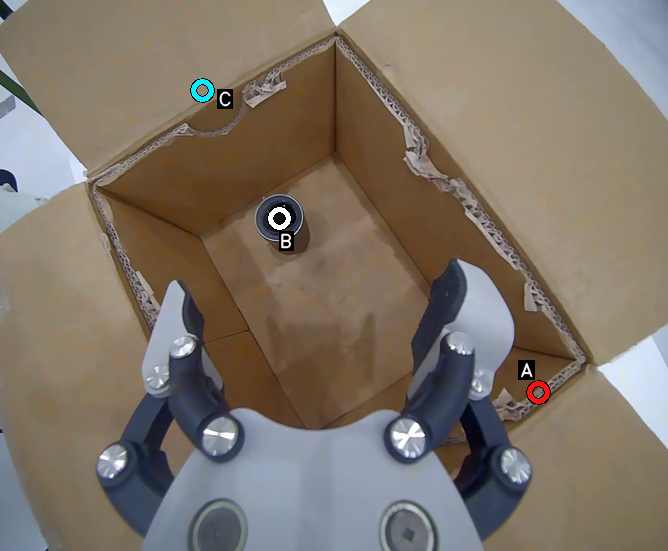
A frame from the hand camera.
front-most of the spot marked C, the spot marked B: spot marked C
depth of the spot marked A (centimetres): 14
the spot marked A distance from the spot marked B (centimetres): 27
